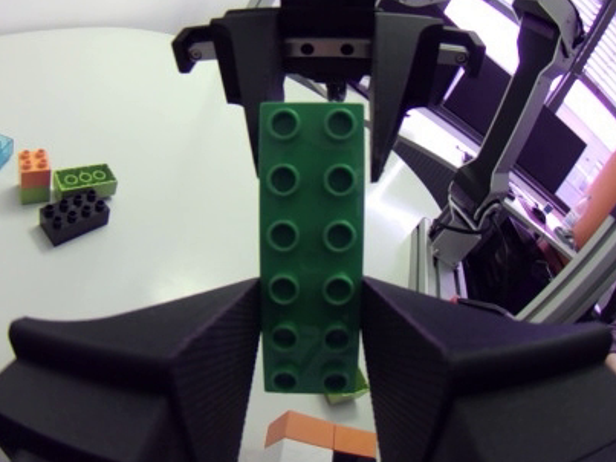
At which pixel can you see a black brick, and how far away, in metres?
(78,217), 0.254 metres

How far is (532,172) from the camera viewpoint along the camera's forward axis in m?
1.609

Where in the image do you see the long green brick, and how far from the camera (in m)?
(314, 233), 0.108 m

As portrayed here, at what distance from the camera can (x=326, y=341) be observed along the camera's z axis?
11.1 cm

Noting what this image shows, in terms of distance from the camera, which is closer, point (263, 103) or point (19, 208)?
point (263, 103)

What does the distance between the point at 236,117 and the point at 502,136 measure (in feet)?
1.502

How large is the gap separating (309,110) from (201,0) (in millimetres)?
1183

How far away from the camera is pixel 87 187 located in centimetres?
27.8

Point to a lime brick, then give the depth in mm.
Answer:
(87, 181), 284 mm

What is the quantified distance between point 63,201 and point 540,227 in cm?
168.7

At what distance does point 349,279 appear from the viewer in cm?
10.7

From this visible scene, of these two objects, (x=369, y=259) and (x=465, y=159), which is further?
(x=465, y=159)

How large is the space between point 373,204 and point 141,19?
0.833 metres

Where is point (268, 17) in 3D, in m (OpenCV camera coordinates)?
(-0.017, -0.091, 0.129)

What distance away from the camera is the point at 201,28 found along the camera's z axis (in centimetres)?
15.6

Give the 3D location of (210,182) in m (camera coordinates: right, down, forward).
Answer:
(-0.123, -0.059, 0.422)

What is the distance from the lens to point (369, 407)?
28.5cm

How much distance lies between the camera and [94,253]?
0.855 feet

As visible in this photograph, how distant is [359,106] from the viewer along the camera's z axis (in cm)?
10.1

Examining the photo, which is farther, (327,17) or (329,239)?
(327,17)
